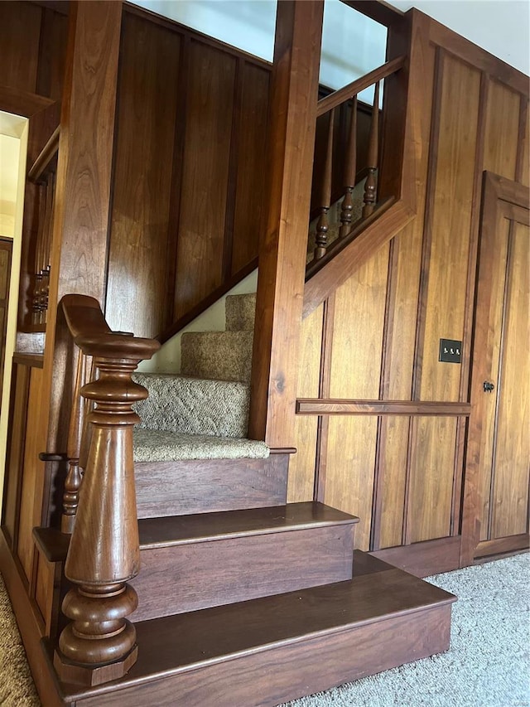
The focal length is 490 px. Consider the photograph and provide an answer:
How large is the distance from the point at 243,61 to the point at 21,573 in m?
2.95

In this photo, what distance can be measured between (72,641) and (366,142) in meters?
3.53

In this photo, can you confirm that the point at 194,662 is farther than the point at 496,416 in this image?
No

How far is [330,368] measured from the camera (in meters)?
2.11

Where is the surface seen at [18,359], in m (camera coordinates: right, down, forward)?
(-1.04, 0.02, 2.08)

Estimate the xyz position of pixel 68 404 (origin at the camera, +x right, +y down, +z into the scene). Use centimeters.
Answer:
(-60, 15, 149)

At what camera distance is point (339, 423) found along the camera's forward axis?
7.02ft

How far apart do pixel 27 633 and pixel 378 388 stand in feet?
5.29

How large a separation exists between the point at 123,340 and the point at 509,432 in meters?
2.41

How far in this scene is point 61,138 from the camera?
1532 millimetres

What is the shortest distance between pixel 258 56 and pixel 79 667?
10.6ft

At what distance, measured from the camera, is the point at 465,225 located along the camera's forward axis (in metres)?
2.52

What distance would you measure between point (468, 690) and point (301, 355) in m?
1.23

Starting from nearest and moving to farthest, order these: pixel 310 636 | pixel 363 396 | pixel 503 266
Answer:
pixel 310 636 < pixel 363 396 < pixel 503 266

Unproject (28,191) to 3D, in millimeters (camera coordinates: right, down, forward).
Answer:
(-1076, -735, 2232)

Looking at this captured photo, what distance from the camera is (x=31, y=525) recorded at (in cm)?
163

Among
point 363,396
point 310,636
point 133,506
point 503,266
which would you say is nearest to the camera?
point 133,506

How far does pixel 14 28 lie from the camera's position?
2.32 m

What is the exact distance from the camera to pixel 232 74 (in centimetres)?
297

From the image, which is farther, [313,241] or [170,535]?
[313,241]

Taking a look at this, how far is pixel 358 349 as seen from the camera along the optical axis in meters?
2.19

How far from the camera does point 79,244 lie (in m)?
1.50

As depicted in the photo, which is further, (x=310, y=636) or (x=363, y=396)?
(x=363, y=396)
